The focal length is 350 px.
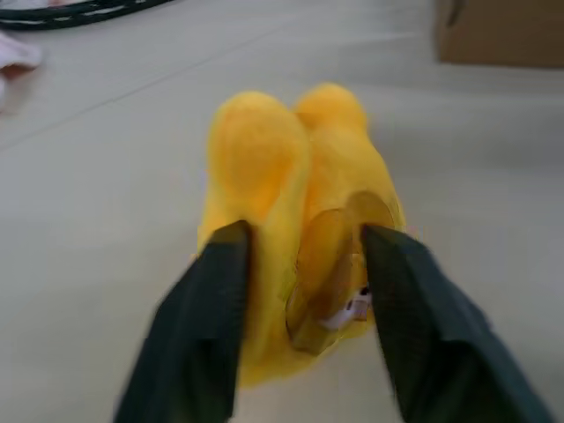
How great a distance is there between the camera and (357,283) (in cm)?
10.1

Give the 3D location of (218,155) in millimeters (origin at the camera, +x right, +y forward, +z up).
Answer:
(-17, 99, 16)

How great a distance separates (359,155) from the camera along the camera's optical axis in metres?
0.112

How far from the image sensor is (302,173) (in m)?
0.098

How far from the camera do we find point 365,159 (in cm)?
11.3

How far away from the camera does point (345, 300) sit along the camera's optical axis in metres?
0.100

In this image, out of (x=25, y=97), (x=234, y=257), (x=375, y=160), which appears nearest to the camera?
(x=234, y=257)

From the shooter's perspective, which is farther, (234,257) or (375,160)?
(375,160)

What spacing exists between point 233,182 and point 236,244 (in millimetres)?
25

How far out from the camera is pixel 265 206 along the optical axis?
98 millimetres

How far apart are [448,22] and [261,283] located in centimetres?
24.1

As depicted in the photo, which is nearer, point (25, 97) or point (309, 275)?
point (309, 275)

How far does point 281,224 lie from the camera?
92 mm

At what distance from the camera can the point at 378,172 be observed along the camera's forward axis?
0.373 feet

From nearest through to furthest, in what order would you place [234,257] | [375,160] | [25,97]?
[234,257], [375,160], [25,97]

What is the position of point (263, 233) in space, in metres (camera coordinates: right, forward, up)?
(-0.004, 0.091, -0.006)

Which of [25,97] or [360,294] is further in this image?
[25,97]

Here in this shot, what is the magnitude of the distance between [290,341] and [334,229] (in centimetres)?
3.3

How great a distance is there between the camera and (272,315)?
0.293ft

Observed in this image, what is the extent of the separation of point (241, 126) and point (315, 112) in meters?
0.042

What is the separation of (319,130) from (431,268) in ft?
0.206

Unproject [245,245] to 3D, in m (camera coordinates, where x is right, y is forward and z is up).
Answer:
(-0.008, 0.083, -0.008)

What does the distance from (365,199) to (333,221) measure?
1.4 centimetres
